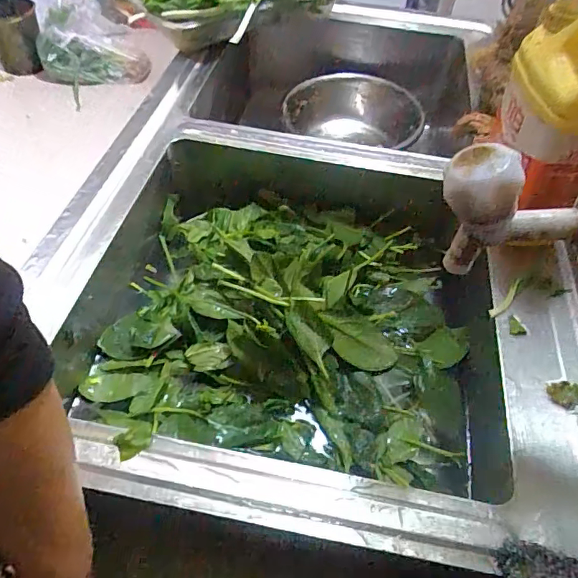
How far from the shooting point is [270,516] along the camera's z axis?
354 mm

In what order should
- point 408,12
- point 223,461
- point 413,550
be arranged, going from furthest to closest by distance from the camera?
point 408,12
point 223,461
point 413,550

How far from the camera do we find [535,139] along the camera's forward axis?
0.46m

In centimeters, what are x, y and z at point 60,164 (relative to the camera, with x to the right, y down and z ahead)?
(-99.9, -54.4, 211.6)

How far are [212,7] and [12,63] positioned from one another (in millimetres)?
1697

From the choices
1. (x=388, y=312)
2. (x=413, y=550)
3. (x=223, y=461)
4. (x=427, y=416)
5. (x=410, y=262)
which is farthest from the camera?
(x=410, y=262)

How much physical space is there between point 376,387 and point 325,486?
180mm

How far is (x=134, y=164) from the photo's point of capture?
599mm

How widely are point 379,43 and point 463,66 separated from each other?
6.54 inches

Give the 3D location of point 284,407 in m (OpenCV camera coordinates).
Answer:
(-0.004, 0.123, 0.504)

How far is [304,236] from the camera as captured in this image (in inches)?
26.03

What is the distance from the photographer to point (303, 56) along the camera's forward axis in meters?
0.92

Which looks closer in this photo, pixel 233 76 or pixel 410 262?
pixel 410 262

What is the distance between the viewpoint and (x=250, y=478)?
37.3 centimetres

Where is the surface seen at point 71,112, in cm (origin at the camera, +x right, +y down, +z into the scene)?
(-91.2, -74.0, 202.5)

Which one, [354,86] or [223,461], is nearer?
[223,461]

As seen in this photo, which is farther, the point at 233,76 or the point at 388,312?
the point at 233,76

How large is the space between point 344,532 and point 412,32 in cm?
87.7

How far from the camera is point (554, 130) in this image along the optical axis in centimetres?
44.2

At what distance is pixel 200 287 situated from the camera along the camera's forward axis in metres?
0.56

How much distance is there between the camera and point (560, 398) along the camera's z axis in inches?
16.88

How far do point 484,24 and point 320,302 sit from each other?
0.70 m

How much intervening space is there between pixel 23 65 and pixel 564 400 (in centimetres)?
228.3
